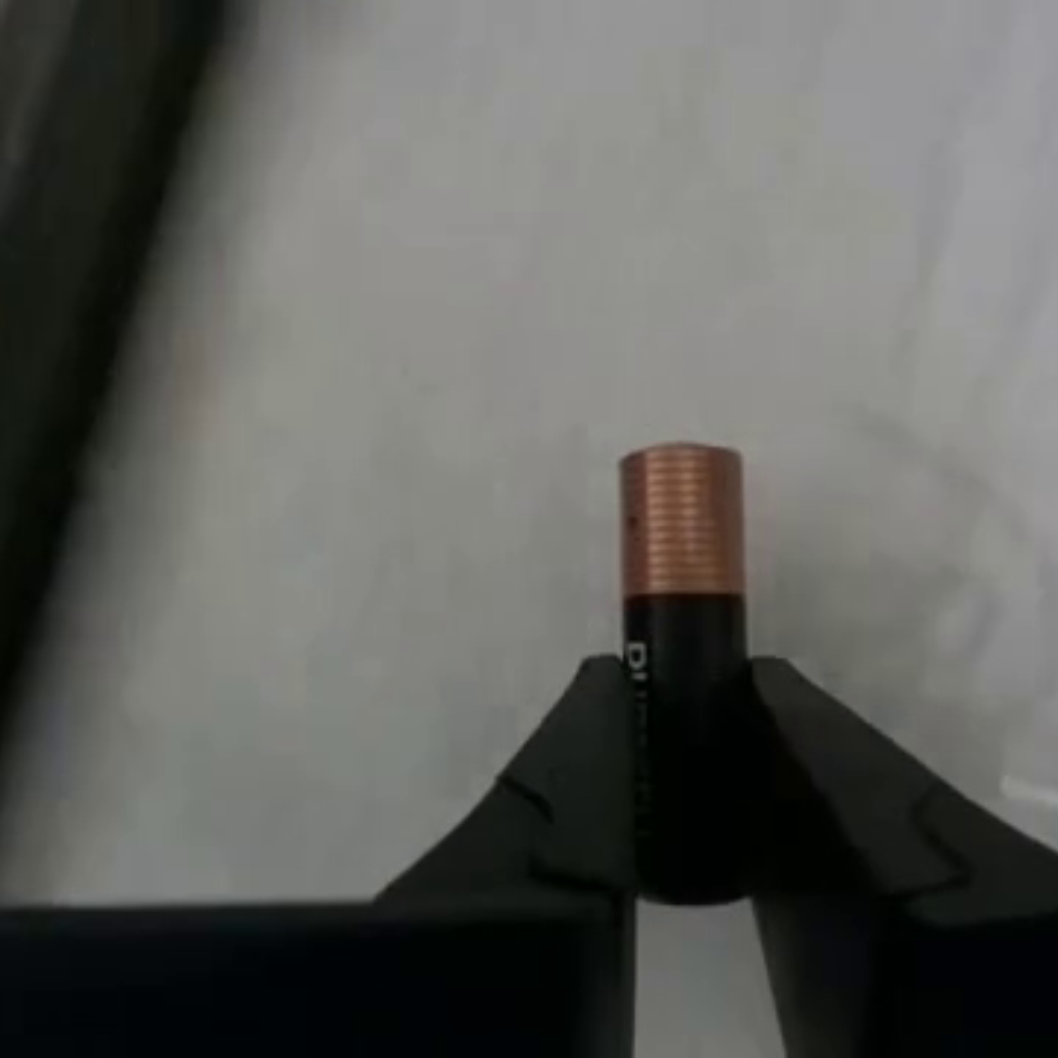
Input: If you measured the black-and-copper battery with a tape, what would you get along its longest side (cm)? Roughly is fine. Spell it out.
Output: four centimetres
Input: What depth does the camera see the black-and-copper battery at (cm)? Roughly is fine. Spell it out.
Output: nine centimetres
Input: Edge to edge, how wide is the black-and-copper battery (cm)? Roughly is fine. Spell it out.
Output: one centimetre
